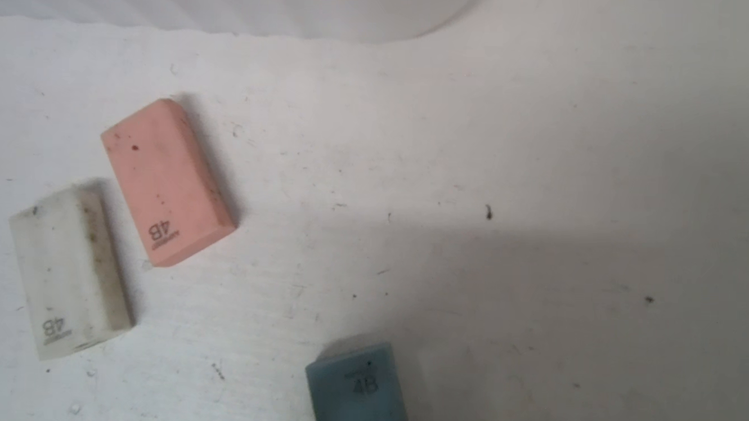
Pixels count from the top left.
**Question:** The pink eraser at (182,218) narrower than 4.6 centimeters?
(1) Yes (2) No
**Answer:** 1

**Question:** Does the pink eraser at (182,218) need to be pushed right or left to be horizontally centred in the photo?
(1) right (2) left
**Answer:** 1

